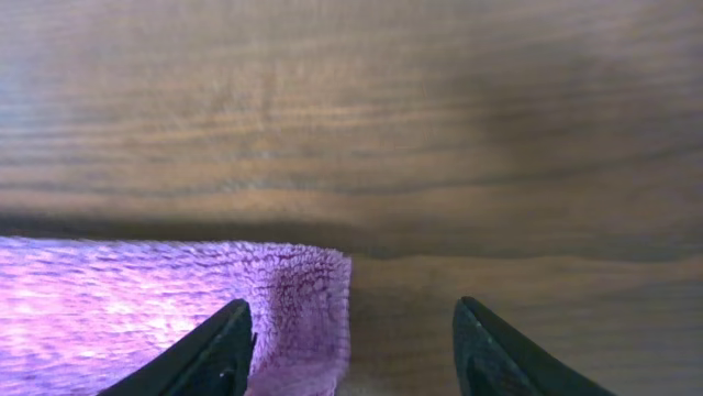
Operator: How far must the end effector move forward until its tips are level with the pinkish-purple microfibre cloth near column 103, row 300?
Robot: 0.035 metres.
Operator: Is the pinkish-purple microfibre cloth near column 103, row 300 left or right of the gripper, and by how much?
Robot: 0.095 metres to the left.
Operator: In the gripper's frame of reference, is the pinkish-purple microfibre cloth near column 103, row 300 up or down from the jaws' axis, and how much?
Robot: 0.022 metres down.
